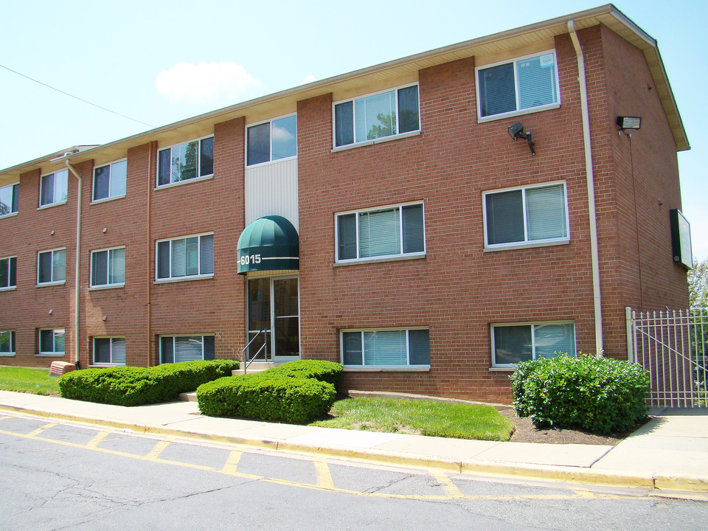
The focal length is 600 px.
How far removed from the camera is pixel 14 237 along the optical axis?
75.5ft

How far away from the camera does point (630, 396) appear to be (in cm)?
916

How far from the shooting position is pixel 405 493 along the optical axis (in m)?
6.62

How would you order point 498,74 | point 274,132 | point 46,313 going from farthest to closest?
1. point 46,313
2. point 274,132
3. point 498,74

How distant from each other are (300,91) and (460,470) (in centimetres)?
1058

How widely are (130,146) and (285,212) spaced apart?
6890 millimetres

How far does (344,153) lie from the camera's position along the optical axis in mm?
14694

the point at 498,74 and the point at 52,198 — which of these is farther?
the point at 52,198

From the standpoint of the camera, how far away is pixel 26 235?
22.5 meters

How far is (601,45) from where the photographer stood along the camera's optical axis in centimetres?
1186

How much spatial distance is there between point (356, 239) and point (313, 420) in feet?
15.8

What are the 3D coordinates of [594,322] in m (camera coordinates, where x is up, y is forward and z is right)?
(-1.08, 11.40, 4.54)

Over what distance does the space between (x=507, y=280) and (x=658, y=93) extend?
843 centimetres

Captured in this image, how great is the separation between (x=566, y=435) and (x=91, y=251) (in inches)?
654

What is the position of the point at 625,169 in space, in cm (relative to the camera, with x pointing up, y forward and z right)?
(197, 1245, 558)

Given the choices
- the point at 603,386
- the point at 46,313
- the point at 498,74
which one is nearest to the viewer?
the point at 603,386

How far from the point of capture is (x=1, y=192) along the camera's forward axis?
79.1 ft

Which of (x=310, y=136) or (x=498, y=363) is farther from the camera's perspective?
(x=310, y=136)

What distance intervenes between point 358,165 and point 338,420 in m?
6.28

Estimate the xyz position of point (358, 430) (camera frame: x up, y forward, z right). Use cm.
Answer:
(-283, 1032, 8)

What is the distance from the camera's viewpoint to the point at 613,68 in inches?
488

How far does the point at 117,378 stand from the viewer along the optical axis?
46.0 ft

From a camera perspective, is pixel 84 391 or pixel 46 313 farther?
pixel 46 313
